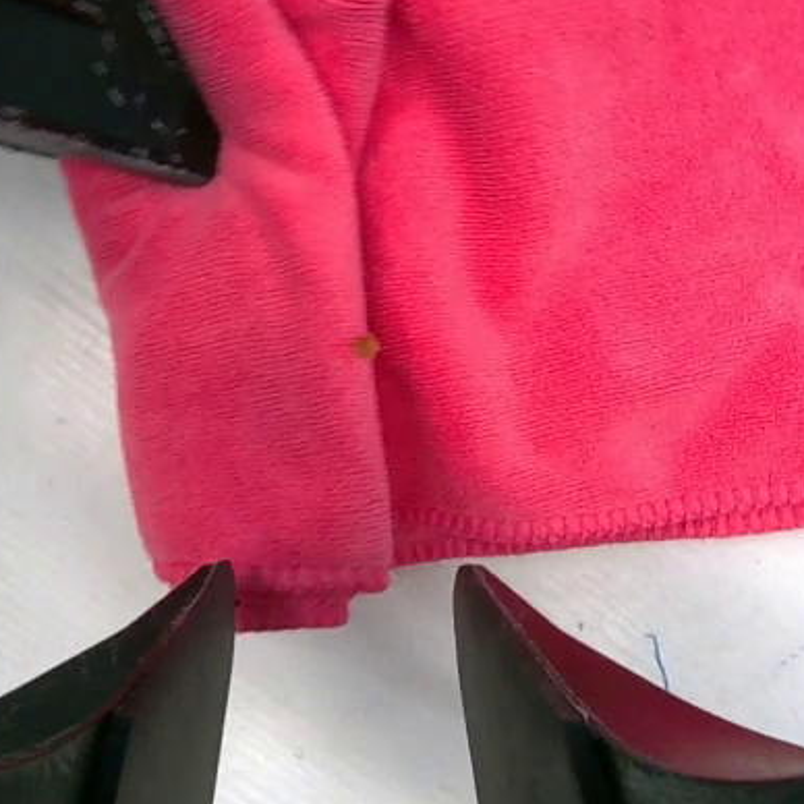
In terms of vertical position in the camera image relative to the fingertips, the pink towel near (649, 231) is further up.
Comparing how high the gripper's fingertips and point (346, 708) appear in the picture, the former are higher.
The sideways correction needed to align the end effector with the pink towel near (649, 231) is 65 millimetres to the right.
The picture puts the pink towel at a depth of 174 millimetres.
